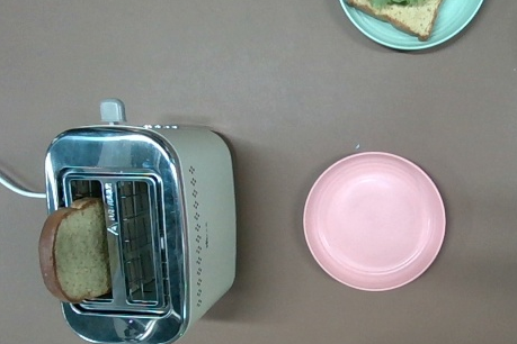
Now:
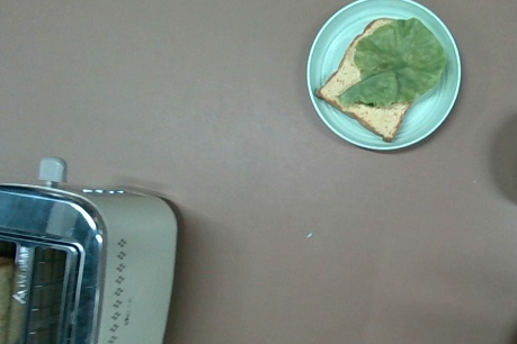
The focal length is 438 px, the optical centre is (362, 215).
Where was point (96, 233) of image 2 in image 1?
[169, 161]
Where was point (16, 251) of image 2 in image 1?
[101, 188]
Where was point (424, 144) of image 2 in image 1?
[460, 37]
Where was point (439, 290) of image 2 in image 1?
[490, 182]
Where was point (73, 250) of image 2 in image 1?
[152, 180]
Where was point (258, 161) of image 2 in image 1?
[297, 80]
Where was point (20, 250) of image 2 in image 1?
[105, 186]
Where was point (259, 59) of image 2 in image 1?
out of view
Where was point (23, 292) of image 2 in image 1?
[114, 225]
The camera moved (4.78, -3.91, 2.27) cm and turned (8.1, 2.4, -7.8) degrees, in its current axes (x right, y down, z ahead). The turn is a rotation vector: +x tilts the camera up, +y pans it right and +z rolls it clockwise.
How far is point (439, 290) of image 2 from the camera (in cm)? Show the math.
Same point in image 1: (490, 182)
Lens distortion: small
With the camera's turn undone = (490, 182) rotated by (-8.1, -2.4, 7.8) degrees = (470, 260)
Disparity in x = 470 − 439 = 31 px
Pixels from centre = 470 − 362 = 108 px
Depth = (focal length × move right − pixels from centre × move ahead) / disparity = (438 × 4.78 − 108 × 2.27) / 31 = (2093.64 − 245.16) / 31 = 1848.48 / 31 = 59.6 cm
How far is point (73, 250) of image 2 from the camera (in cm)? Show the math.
Same point in image 1: (152, 180)
Lens distortion: small
With the camera's turn undone = (152, 180) rotated by (-8.1, -2.4, 7.8) degrees = (133, 212)
Disparity in x = 133 − 73 = 60 px
Pixels from centre = 133 − 362 = -229 px
Depth = (focal length × move right − pixels from centre × move ahead) / disparity = (438 × 4.78 − (-229) × 2.27) / 60 = (2093.64 − (-519.83)) / 60 = 2613.47 / 60 = 43.6 cm
